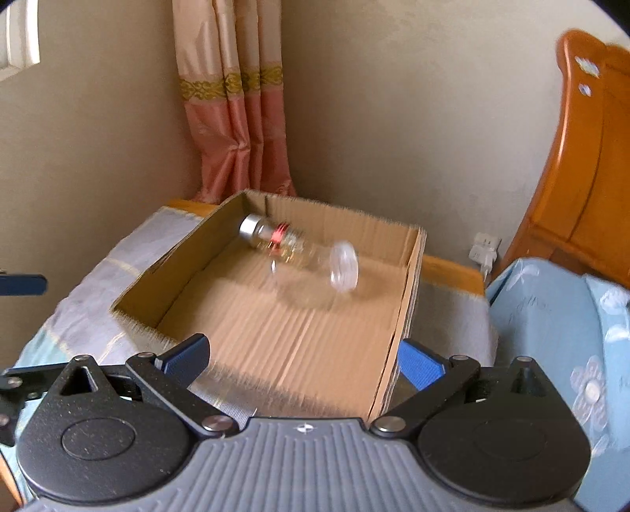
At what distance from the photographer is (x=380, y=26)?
557mm

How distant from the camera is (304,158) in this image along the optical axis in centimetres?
94.5

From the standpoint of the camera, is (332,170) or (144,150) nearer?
(144,150)

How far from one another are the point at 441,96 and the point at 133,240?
0.787m

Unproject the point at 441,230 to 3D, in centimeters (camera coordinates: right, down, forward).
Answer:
(44.5, -12.9, 87.1)

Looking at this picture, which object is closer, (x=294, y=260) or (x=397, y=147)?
(x=294, y=260)

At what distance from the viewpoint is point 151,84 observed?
1.680ft

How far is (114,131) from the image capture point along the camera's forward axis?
49.0 cm

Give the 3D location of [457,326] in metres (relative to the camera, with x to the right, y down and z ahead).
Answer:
(0.186, 0.068, 0.318)

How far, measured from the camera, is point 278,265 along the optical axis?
0.372m

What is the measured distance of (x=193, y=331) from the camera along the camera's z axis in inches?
11.55

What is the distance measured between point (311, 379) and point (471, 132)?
0.751 metres

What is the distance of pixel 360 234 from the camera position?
14.52 inches

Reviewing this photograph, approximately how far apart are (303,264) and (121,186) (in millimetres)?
502

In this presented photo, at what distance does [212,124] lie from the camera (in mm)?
613

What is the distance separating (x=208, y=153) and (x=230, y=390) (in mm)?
667

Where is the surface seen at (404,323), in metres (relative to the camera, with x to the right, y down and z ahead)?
(0.084, 0.044, 0.233)

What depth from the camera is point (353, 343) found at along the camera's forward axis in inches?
11.32

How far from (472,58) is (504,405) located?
0.815 m

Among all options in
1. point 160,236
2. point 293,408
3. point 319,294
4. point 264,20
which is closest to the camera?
point 293,408

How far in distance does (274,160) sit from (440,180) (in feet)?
1.586

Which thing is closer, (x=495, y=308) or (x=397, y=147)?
(x=495, y=308)

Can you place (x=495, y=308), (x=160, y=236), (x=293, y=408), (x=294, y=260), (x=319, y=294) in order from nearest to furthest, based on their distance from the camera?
(x=293, y=408), (x=319, y=294), (x=294, y=260), (x=160, y=236), (x=495, y=308)
